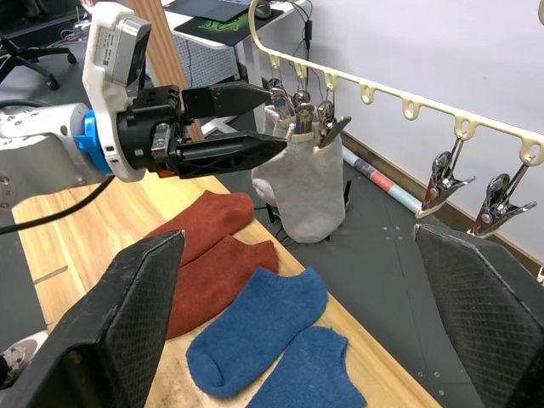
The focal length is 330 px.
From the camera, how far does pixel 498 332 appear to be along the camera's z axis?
0.217 feet

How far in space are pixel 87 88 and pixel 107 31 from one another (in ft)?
0.13

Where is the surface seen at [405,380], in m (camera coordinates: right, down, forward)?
(0.127, 0.176, 0.321)

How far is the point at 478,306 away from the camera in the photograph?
0.07 meters

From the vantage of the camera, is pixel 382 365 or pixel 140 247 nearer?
pixel 140 247

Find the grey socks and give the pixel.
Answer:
(306, 190)

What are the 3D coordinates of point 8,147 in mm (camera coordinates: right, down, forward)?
(-175, -34, 217)

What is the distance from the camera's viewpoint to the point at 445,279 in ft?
0.28

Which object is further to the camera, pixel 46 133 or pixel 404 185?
pixel 404 185

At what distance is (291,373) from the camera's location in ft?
1.08

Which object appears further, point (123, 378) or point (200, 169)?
point (200, 169)

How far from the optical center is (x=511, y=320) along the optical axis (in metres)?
0.06

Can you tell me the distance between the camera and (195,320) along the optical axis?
14.82 inches

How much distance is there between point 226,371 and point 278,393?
56 millimetres

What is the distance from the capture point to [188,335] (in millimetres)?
374

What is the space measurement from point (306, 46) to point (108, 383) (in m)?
1.19

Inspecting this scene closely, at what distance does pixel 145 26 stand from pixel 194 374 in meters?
0.30

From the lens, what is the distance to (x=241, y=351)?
1.129 feet
